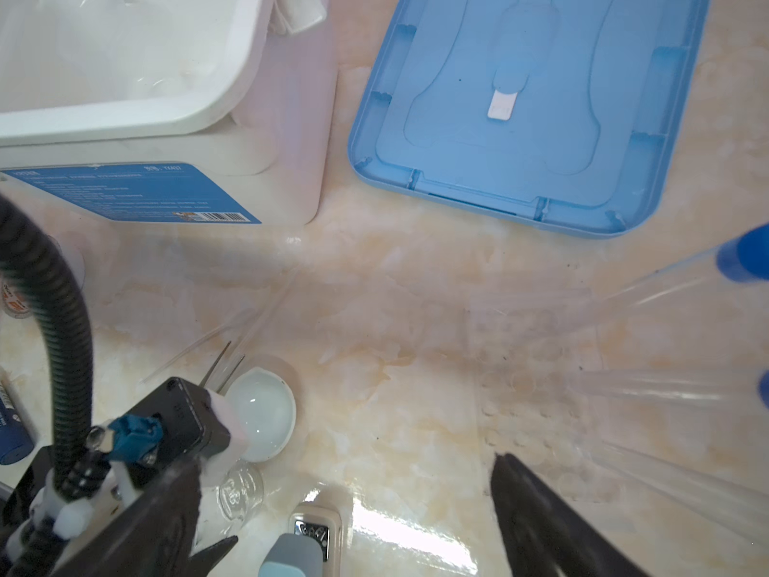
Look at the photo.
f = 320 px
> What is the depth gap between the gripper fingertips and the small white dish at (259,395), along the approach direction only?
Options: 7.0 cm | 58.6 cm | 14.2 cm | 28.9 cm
14.2 cm
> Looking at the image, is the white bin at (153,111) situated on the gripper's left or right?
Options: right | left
left
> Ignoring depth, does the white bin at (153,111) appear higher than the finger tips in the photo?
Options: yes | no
yes
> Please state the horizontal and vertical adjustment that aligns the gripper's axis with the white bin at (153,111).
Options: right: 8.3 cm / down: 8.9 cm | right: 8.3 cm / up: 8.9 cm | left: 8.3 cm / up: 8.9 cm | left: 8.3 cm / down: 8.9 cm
left: 8.3 cm / up: 8.9 cm
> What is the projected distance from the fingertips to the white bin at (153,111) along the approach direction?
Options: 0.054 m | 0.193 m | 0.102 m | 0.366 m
0.102 m
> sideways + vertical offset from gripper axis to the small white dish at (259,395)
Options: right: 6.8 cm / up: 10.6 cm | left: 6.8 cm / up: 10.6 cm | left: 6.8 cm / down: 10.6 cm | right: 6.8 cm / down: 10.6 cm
left: 6.8 cm / down: 10.6 cm
